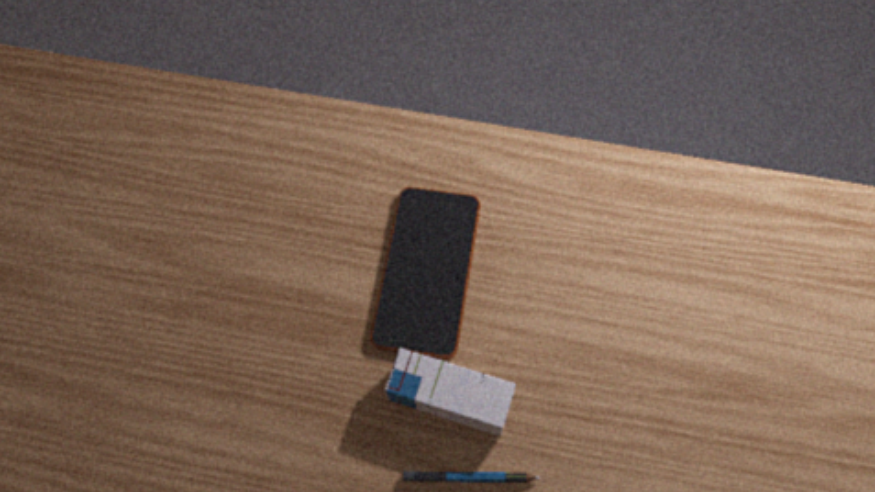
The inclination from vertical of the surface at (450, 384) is 90°.
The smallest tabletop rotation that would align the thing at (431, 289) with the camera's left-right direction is 81°.
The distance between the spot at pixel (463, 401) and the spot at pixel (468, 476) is 6 cm.
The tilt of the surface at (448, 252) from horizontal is 0°.
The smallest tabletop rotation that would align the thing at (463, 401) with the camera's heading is 68°.
